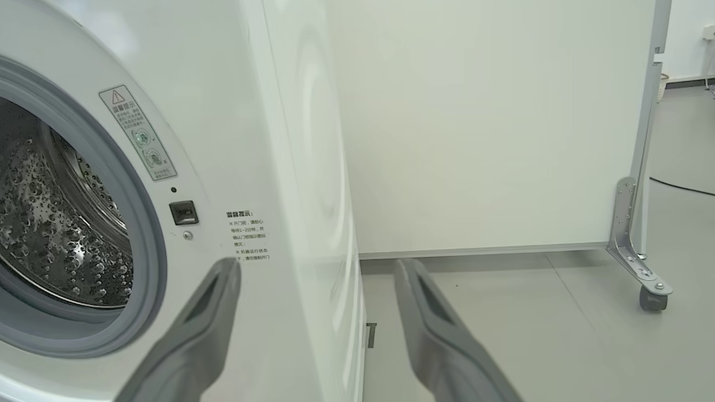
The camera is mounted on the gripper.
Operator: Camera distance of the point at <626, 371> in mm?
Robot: 749
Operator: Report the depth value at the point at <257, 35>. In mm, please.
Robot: 295
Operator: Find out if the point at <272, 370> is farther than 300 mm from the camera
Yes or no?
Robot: yes
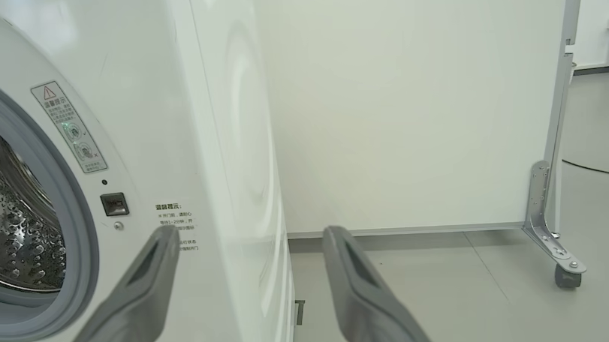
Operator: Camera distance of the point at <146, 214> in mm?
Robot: 297
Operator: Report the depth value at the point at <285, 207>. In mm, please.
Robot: 1015
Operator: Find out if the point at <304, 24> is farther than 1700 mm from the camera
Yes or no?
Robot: no
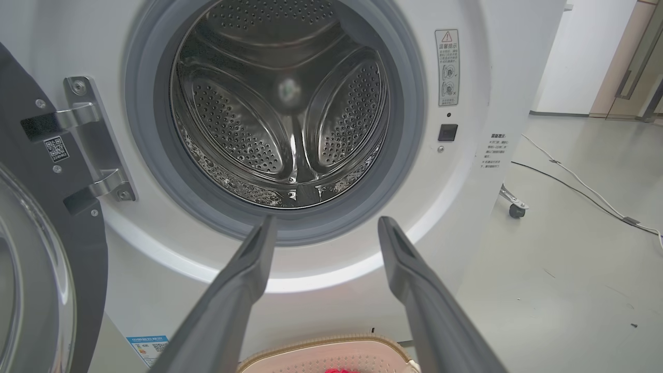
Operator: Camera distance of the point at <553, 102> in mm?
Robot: 2546
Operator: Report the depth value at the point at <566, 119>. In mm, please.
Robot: 2525
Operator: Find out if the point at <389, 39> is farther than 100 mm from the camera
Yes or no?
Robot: yes
